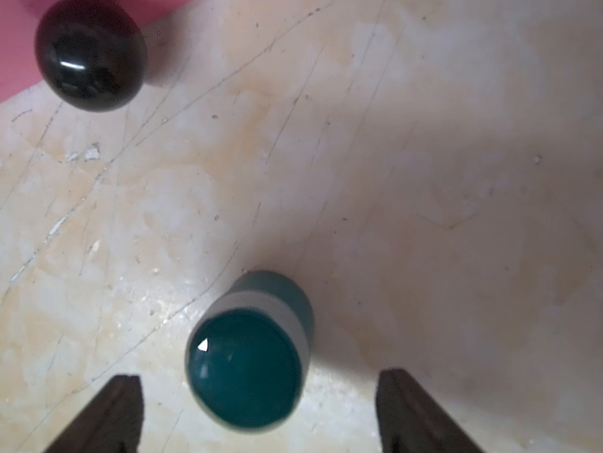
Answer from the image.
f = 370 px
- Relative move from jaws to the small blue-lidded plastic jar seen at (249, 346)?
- Left 0.2 cm, up 1.1 cm, forward 0.7 cm
